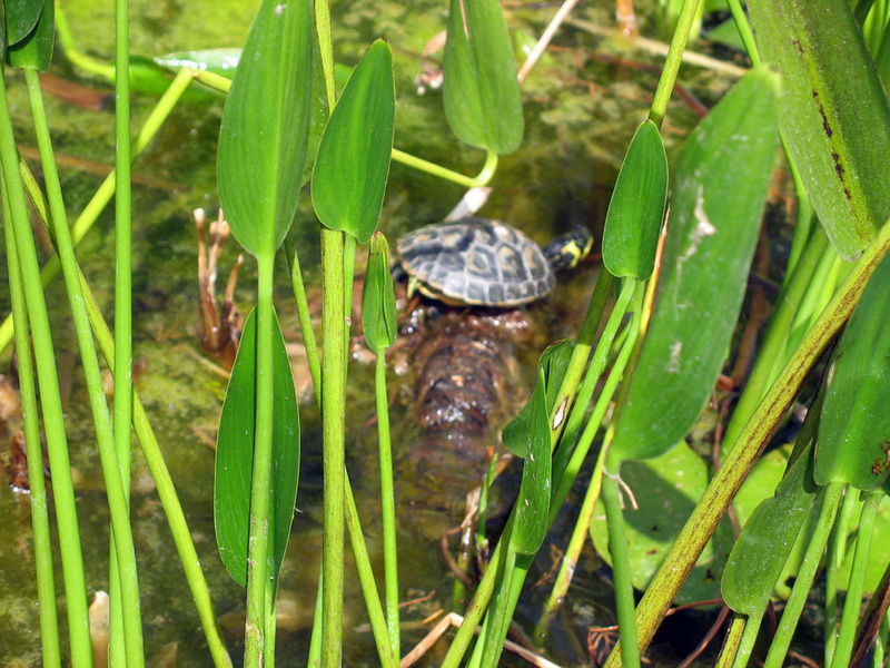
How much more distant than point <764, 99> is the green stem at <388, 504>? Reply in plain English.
By about 6.8 in.
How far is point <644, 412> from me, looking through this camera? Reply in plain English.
Close to 19.2 in.
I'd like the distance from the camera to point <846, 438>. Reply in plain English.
Estimated at 20.3 in.
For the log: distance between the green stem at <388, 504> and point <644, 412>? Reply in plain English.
Just about 6.7 in.
